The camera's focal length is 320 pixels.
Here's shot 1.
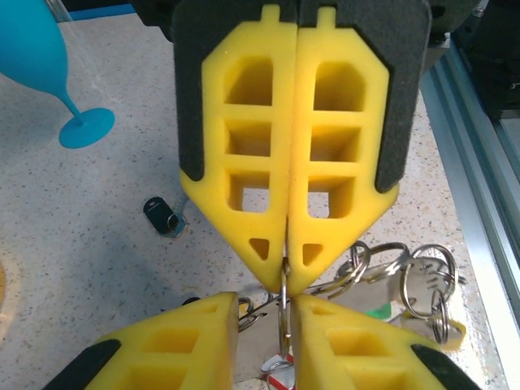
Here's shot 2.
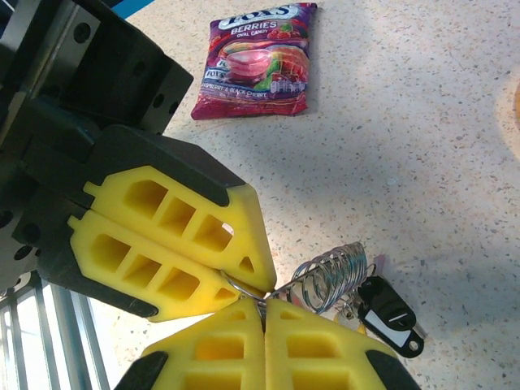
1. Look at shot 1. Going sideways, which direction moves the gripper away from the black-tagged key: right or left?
Right
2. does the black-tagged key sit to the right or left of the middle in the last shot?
Right
